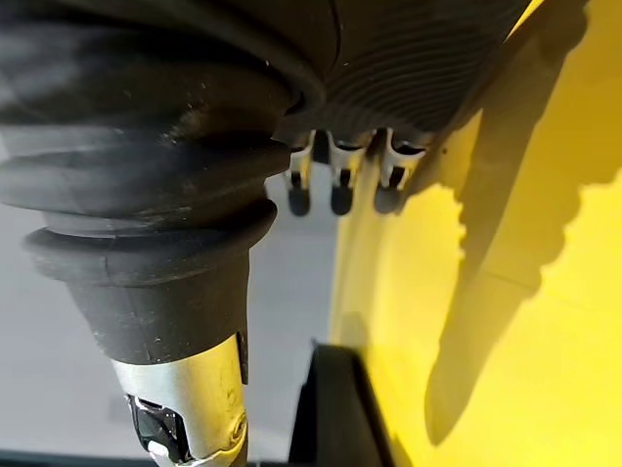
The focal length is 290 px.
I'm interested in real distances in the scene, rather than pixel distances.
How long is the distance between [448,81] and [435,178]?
0.216 ft

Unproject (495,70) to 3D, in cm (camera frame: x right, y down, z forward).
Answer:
(6.3, -5.6, 10.5)

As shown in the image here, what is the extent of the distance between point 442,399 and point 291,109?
13.0 cm

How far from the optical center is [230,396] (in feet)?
0.271

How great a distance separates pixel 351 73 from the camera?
0.236 feet

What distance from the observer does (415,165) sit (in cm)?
13.7

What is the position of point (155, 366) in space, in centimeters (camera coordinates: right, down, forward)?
(-3.7, 3.2, 6.8)

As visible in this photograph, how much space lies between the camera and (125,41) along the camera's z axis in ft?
0.129

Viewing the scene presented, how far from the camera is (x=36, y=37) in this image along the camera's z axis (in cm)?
3.7

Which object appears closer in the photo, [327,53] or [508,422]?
[327,53]

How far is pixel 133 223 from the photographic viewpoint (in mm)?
52

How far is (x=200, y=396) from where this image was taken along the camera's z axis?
0.076 m

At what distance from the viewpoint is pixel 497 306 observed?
0.328ft

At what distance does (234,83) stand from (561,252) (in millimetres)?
87

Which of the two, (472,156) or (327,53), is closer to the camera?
(327,53)

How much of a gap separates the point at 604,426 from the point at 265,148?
95mm

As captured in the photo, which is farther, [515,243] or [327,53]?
[515,243]

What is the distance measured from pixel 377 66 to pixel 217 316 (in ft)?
0.230

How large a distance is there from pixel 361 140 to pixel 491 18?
71 mm

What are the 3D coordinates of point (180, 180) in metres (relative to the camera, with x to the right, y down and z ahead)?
(-0.021, -0.009, 0.048)

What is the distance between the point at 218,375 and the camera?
0.076 m
